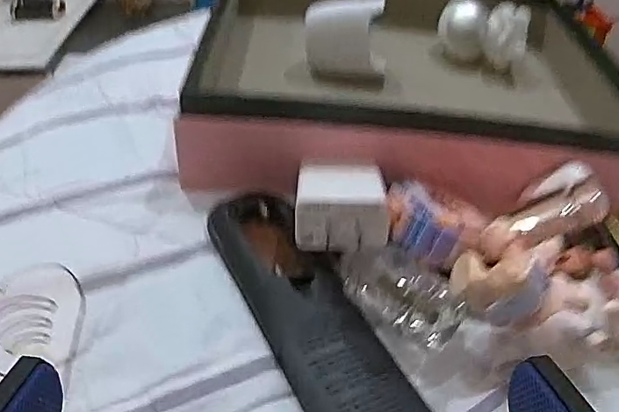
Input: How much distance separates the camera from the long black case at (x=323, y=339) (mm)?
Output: around 207 mm
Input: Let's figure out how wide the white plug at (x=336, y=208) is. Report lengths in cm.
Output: around 4.0 cm
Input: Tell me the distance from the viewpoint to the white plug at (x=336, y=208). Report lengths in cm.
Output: around 22.2 cm
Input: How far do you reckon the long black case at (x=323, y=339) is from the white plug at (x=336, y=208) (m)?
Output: around 0.054 m
